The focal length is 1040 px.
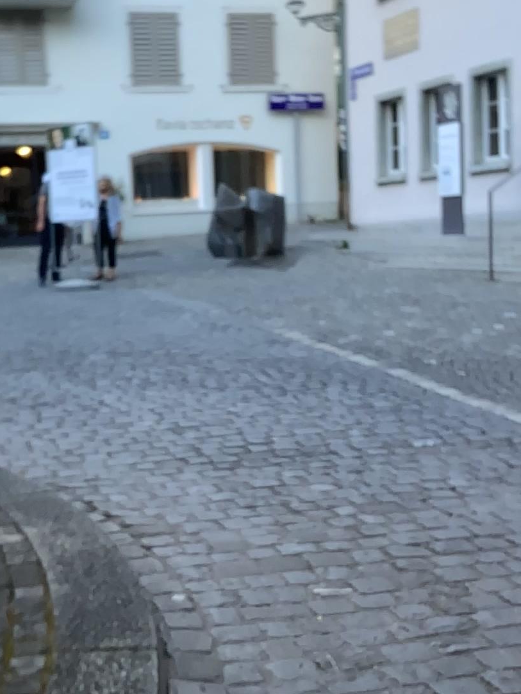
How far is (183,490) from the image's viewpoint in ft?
14.6

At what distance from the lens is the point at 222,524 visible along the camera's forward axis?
13.2 feet

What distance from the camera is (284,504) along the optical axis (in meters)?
4.27

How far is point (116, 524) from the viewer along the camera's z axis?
3.93 meters

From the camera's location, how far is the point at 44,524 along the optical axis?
3811 mm

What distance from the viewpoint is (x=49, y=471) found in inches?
183

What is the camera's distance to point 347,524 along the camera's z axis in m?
4.04

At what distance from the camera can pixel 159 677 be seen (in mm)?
2594
